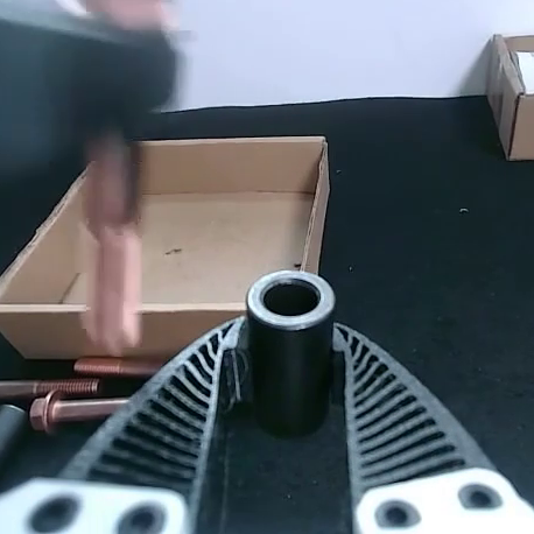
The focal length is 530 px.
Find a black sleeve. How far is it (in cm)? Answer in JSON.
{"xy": [289, 350], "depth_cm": 11.2}
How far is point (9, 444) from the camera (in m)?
0.240
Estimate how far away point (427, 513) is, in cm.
7.4
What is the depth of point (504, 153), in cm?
38.9
